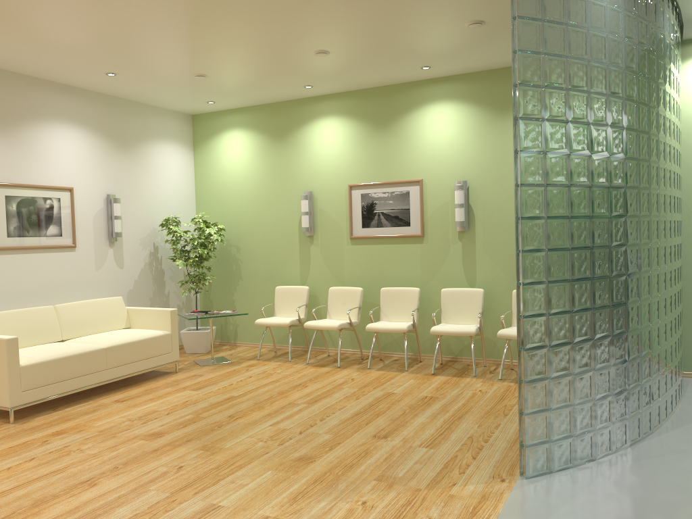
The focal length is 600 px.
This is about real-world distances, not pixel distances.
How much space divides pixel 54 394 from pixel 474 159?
16.4ft

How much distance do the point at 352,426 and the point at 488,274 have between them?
113 inches

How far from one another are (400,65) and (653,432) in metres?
4.30

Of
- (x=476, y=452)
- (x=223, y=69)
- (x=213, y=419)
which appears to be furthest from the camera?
(x=223, y=69)

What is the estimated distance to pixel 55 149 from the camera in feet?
22.1

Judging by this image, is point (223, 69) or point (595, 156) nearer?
point (595, 156)

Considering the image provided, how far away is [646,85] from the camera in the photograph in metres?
4.30

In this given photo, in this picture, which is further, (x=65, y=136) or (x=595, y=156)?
(x=65, y=136)

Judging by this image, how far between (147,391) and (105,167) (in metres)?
2.92

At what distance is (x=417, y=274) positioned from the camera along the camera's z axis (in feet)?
23.9

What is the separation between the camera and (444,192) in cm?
708

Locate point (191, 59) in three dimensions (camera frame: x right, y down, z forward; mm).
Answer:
(-1562, -2020, 6062)

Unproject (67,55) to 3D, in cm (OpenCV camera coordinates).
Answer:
(-269, -197, 579)

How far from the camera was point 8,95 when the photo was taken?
624 cm

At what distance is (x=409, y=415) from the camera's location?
199 inches

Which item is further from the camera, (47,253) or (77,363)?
(47,253)

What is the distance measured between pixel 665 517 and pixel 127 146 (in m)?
6.93

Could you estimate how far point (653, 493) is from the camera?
3.43m

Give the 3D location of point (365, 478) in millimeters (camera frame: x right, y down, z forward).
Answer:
(121, 1376, 3771)

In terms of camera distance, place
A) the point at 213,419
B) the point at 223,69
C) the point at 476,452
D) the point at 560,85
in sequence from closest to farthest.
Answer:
1. the point at 560,85
2. the point at 476,452
3. the point at 213,419
4. the point at 223,69

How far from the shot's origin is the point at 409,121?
7.23 metres

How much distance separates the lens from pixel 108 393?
6.07 meters

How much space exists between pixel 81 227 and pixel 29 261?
0.77 metres
